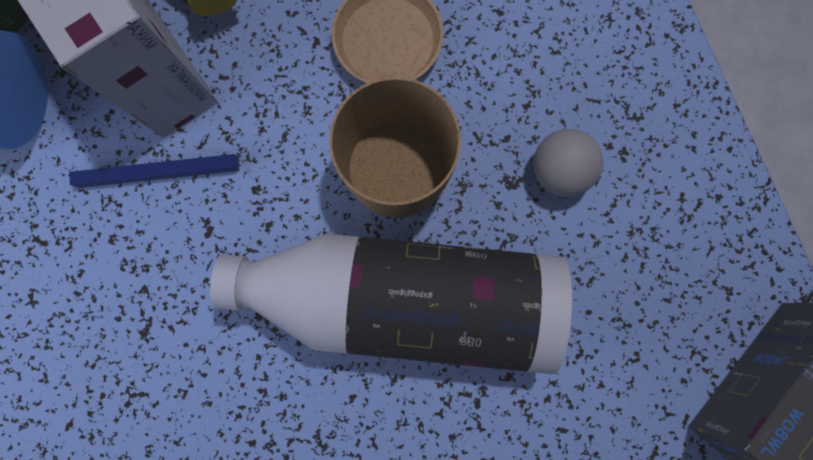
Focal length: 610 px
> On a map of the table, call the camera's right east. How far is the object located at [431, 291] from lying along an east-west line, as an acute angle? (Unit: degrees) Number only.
6
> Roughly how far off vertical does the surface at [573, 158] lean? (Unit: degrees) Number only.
81
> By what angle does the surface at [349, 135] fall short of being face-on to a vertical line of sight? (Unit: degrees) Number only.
86
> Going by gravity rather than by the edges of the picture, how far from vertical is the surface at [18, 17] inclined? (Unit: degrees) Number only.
0
